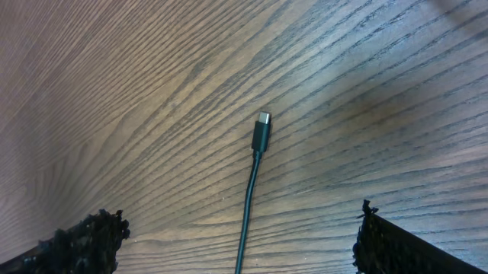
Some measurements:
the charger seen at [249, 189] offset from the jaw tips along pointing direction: 8.0 centimetres
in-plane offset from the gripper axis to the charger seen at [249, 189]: right: 0.6 centimetres and down: 4.3 centimetres
